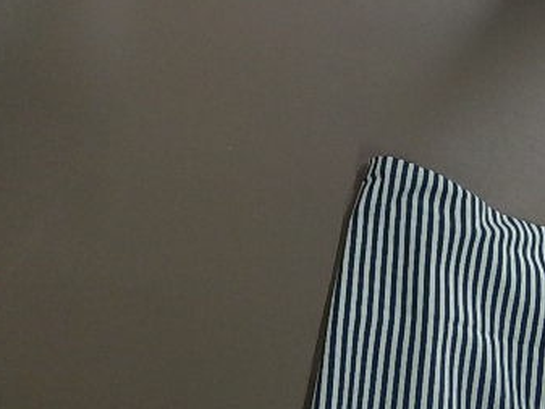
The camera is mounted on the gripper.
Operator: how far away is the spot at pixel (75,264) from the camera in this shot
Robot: 400 mm.
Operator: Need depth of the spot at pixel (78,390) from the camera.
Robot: 383 mm.
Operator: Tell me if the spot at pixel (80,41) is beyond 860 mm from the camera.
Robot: No.
